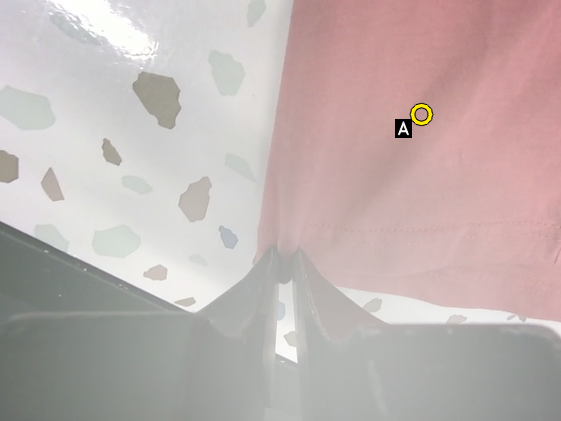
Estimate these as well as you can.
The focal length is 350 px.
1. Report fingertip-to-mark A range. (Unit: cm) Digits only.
8
